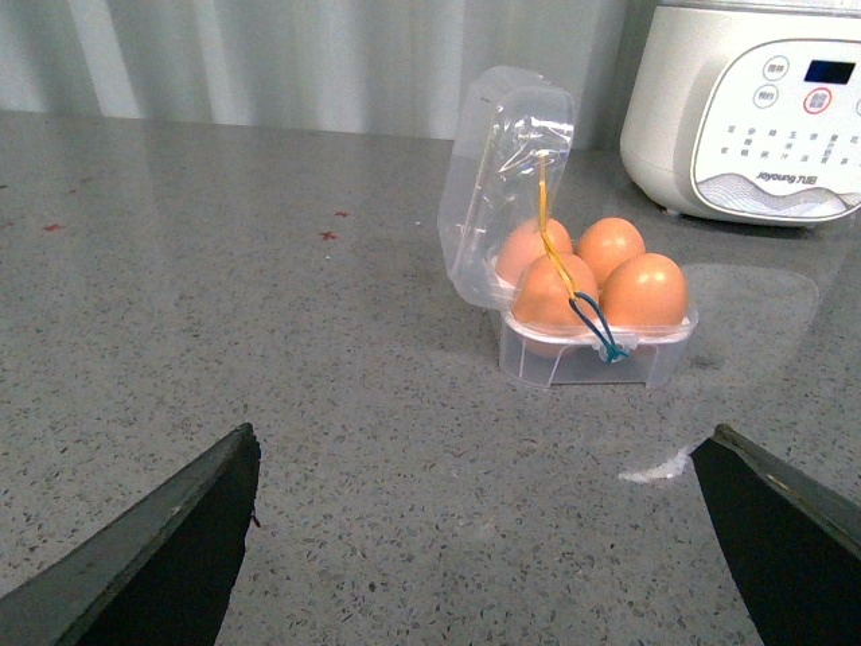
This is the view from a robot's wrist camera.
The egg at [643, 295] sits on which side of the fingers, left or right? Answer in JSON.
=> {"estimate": "right"}
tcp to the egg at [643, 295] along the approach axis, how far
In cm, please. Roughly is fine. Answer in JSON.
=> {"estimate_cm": 15}
